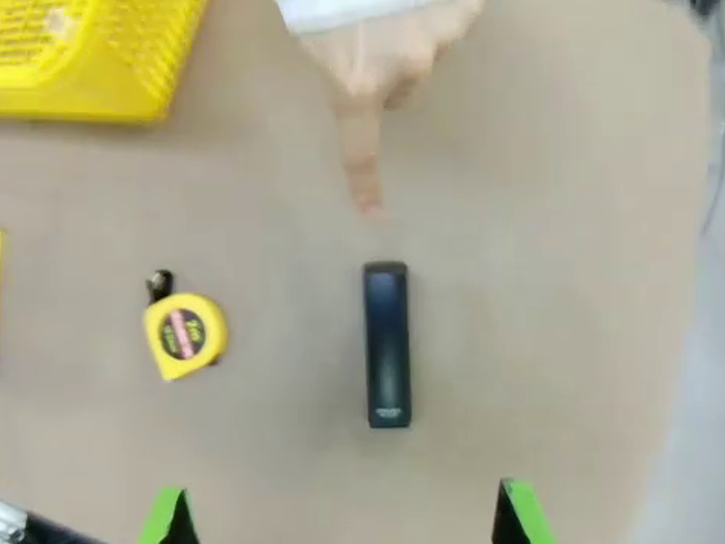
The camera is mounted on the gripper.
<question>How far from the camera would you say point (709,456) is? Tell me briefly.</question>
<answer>Looks like 44.6 inches.</answer>
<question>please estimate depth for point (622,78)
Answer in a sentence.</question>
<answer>Point (622,78) sits about 15.2 inches away.</answer>
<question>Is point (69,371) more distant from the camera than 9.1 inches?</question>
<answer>Yes</answer>
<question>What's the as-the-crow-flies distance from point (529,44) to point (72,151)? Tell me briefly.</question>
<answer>~16.5 inches</answer>
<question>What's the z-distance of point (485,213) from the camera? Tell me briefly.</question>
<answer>Approximately 16.0 inches.</answer>
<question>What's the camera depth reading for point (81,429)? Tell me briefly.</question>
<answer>Estimated at 18.6 inches.</answer>
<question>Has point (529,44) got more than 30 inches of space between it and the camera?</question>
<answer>No</answer>
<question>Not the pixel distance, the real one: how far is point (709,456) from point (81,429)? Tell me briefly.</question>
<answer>Best guess: 53.0 inches.</answer>
